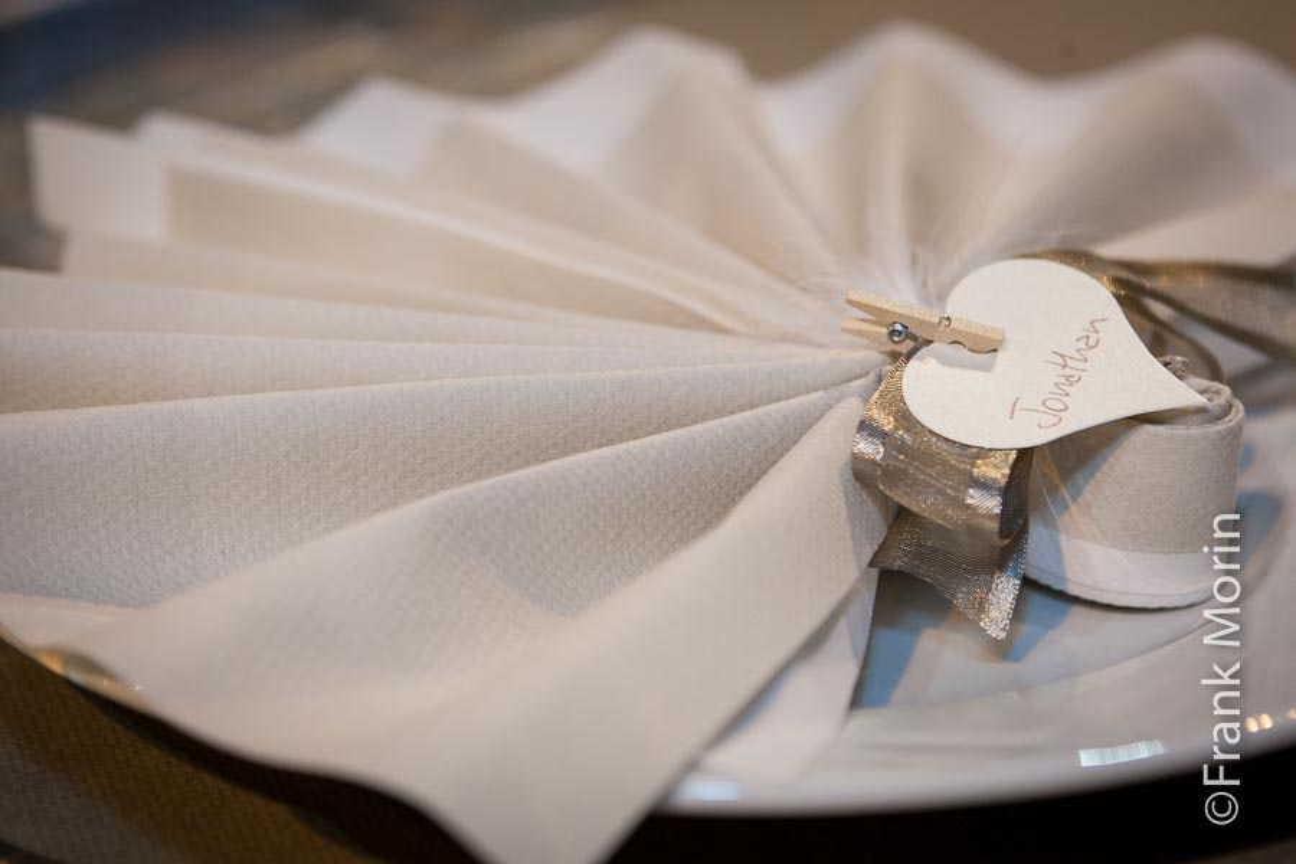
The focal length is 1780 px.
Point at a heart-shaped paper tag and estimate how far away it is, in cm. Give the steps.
Location: (1037, 362)
Endpoints: (905, 370), (1190, 388)
Size in pixels = √((1190 − 905)² + (388 − 370)²) = 286 px
Physical size ≈ 4.5 cm
Depth = focal length × physical size ÷ size in pixels = 1780 × 4.5 ÷ 286 = 28.0 cm
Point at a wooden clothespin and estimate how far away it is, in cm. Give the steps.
Location: (916, 324)
Endpoints: (847, 301), (1002, 340)
Size in pixels = √((1002 − 847)² + (340 − 301)²) = 160 px
Physical size ≈ 2.6 cm
Depth = focal length × physical size ÷ size in pixels = 1780 × 2.6 ÷ 160 = 28.9 cm
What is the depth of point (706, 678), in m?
0.252
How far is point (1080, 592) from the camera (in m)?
0.290
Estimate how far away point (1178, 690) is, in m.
0.268
